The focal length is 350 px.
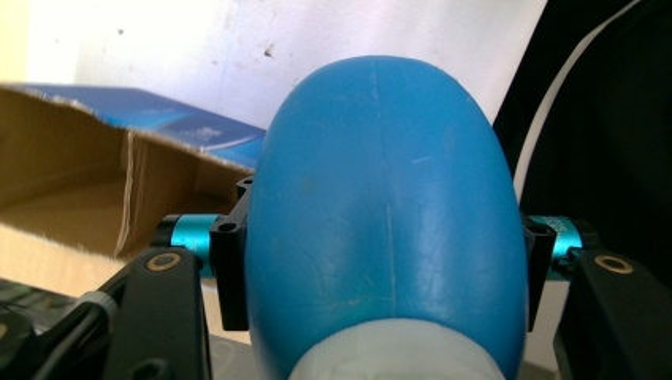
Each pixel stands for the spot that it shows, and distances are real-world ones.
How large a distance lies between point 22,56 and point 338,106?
45.7cm

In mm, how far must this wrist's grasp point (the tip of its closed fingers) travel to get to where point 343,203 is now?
44

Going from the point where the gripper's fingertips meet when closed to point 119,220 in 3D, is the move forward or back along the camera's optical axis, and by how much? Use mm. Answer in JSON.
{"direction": "forward", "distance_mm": 182}

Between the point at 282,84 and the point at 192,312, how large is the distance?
0.341 meters

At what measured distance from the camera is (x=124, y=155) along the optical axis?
38.9 centimetres

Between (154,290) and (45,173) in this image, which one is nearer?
(154,290)

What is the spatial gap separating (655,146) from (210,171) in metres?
0.473

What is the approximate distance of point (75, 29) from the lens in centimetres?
35.7

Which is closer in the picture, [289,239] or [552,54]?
[289,239]

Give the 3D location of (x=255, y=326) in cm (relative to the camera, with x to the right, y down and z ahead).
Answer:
(-1.7, 2.9, 7.2)

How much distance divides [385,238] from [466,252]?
16 millimetres

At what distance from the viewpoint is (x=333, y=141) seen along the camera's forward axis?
0.249 ft

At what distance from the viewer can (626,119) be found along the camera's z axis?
0.373 m

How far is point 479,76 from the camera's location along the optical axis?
1.212 ft

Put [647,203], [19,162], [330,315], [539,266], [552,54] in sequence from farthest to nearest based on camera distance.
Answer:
[552,54]
[647,203]
[19,162]
[539,266]
[330,315]

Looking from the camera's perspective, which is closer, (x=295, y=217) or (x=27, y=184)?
(x=295, y=217)

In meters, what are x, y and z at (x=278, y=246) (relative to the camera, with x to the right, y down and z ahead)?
(-0.012, 0.011, 0.071)

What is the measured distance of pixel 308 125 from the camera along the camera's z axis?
80mm

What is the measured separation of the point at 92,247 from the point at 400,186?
265 millimetres

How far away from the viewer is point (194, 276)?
2.76 inches

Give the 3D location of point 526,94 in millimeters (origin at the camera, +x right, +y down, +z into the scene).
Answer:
(267, -135, 480)

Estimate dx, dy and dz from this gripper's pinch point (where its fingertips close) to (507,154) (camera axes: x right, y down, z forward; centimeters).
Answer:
(23.5, -5.9, 37.5)

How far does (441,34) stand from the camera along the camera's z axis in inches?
14.06

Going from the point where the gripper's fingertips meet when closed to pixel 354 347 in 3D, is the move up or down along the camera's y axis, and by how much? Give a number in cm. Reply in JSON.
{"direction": "down", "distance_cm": 1.9}

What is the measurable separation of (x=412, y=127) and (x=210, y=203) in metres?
0.349

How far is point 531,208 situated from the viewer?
48.6 centimetres

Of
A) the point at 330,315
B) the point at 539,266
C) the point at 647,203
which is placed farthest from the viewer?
the point at 647,203
